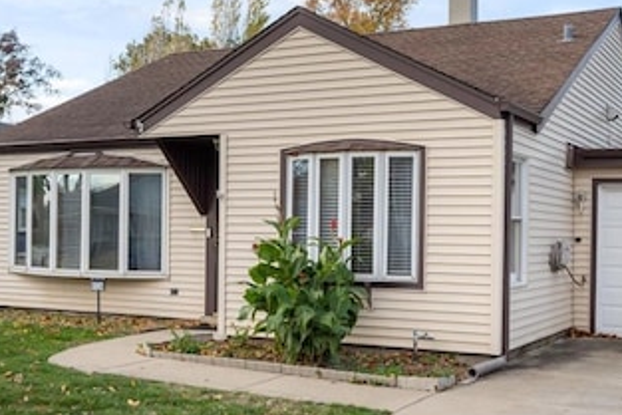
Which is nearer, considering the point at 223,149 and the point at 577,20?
the point at 223,149

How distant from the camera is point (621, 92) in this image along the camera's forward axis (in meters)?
13.6

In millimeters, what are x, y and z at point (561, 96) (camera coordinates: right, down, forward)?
(3193, -1418, 10629)

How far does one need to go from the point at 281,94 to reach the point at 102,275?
4412mm

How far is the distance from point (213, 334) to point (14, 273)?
4.56 m

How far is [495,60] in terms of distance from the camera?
39.3 feet

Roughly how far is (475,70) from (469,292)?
12.3 feet

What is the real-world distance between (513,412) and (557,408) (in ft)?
1.41

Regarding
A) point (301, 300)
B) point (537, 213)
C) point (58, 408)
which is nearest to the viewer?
point (58, 408)

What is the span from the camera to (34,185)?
13.5 m

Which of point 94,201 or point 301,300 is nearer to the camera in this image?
point 301,300

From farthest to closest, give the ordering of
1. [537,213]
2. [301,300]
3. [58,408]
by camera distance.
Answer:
[537,213]
[301,300]
[58,408]

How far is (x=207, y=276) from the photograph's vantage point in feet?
40.6

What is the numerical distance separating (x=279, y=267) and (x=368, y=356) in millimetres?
1465

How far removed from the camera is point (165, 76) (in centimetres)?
1624

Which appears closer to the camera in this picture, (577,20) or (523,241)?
(523,241)

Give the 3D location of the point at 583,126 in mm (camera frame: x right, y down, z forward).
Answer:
(3832, -1147, 11696)

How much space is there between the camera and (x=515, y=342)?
9458 millimetres

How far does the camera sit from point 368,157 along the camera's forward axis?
9625 millimetres

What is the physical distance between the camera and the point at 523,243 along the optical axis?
969 cm

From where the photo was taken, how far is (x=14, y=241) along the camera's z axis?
13.9m

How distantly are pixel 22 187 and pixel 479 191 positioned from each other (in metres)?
8.00

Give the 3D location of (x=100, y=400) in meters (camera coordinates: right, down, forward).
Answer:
(-1.73, 1.60, 7.10)
